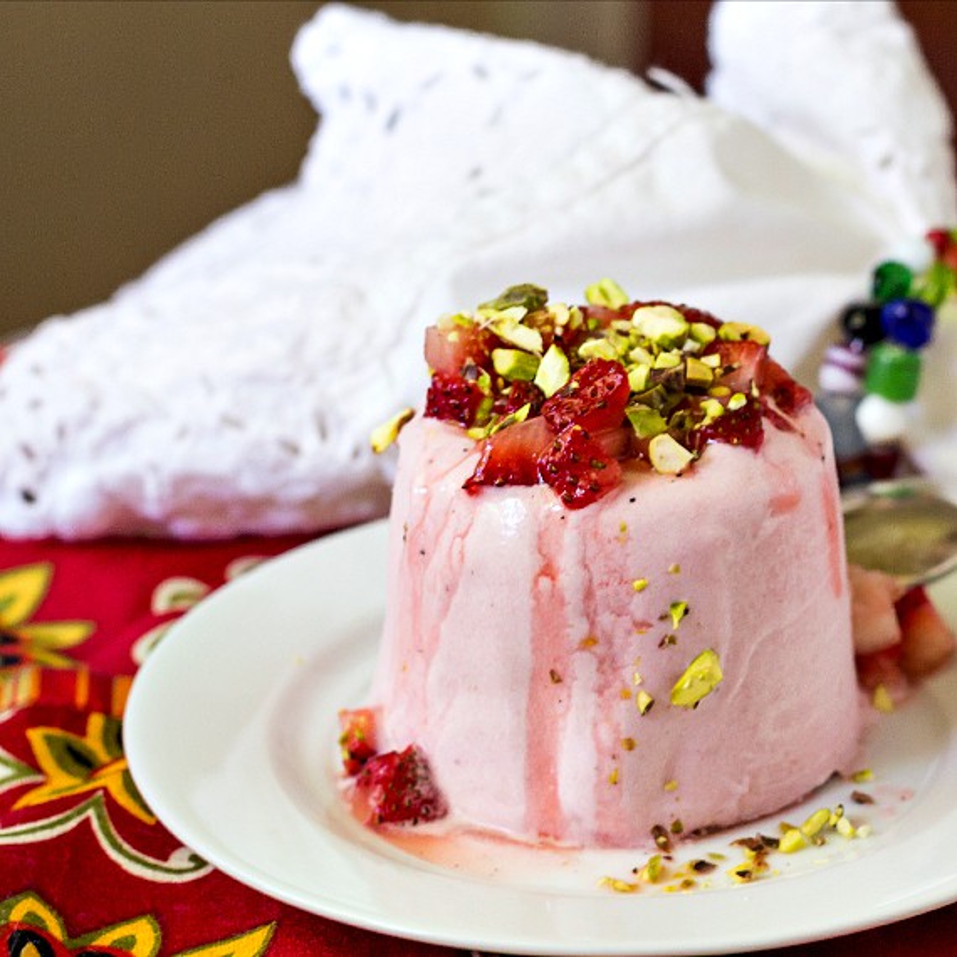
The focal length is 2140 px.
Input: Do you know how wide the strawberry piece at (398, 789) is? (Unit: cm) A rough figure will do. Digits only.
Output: 1
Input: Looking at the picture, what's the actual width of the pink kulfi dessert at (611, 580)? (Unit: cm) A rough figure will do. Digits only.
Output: 7
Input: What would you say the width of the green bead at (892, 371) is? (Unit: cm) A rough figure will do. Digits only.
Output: 1
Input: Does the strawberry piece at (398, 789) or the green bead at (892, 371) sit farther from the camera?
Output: green bead
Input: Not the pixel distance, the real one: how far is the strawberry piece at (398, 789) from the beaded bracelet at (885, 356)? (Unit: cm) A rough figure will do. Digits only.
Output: 13
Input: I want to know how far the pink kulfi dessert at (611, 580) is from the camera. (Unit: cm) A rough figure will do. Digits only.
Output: 25
